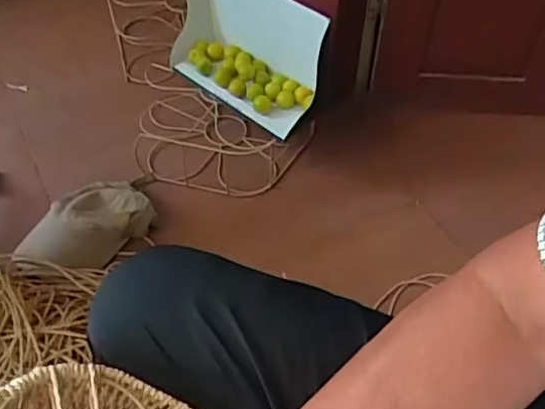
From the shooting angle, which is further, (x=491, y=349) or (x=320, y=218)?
(x=320, y=218)

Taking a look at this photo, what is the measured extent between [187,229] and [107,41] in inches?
18.41

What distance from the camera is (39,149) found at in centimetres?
119.0

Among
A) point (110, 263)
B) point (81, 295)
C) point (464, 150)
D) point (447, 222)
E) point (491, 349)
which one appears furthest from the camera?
point (464, 150)

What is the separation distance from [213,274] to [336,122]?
743mm

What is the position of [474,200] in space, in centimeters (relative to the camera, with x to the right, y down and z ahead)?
(36.6, -0.5, 110.0)

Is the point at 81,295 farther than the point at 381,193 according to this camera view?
No

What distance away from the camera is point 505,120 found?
48.70 inches

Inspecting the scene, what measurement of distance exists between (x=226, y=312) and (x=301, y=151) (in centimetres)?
73.7

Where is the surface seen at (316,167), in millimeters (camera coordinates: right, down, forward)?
(83, -68, 1130)

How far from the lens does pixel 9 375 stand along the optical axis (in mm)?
781

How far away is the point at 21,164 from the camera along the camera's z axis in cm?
121.6

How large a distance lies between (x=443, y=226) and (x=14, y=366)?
742 millimetres

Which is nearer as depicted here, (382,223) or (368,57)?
(382,223)

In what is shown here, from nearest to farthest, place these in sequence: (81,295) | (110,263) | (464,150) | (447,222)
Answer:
(81,295) → (110,263) → (447,222) → (464,150)

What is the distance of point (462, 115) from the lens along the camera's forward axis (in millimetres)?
1203

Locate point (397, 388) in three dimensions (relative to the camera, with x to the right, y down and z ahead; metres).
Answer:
(0.073, 0.108, 0.346)

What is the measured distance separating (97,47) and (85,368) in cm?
96.9

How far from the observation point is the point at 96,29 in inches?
49.51

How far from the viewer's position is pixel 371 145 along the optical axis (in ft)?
3.75

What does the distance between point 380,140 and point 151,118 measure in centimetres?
43.6

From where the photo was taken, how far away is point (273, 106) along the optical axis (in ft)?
3.55

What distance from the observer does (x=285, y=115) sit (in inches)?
41.71
